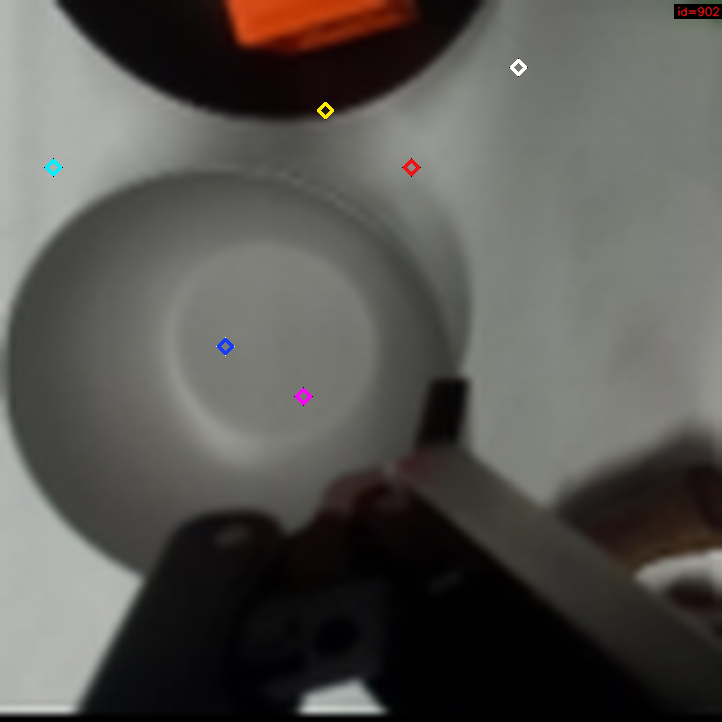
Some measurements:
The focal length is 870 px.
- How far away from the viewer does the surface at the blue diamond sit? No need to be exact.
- 0.40 m
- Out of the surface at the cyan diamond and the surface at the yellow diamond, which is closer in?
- the surface at the yellow diamond
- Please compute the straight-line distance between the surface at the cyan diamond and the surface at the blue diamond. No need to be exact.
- 0.10 m
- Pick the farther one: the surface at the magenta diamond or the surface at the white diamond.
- the surface at the magenta diamond
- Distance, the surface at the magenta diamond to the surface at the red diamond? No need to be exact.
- 0.11 m
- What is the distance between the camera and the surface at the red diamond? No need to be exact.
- 0.37 m
